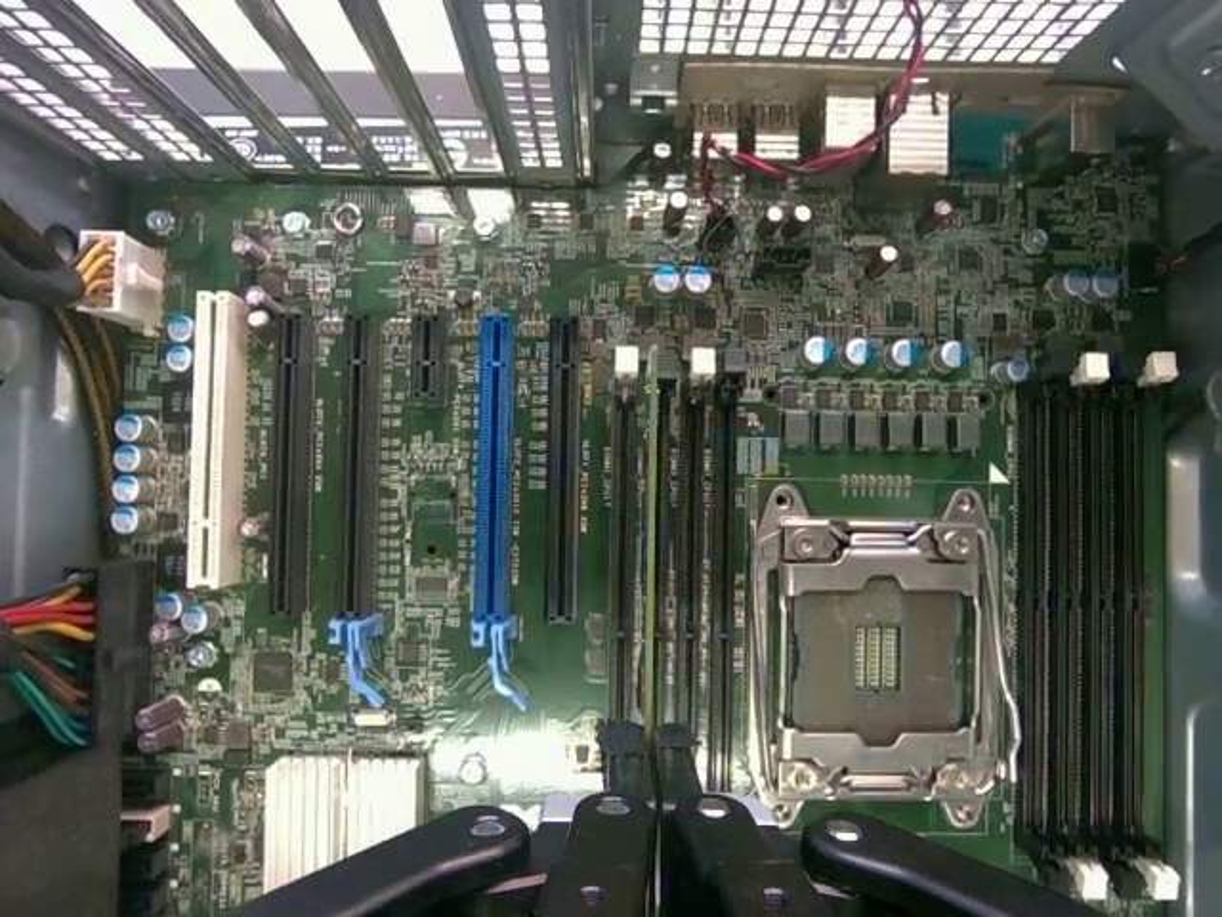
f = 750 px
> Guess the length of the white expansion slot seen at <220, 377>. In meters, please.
0.085
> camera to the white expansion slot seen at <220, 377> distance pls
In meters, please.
0.217
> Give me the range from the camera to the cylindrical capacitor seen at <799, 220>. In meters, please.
0.222
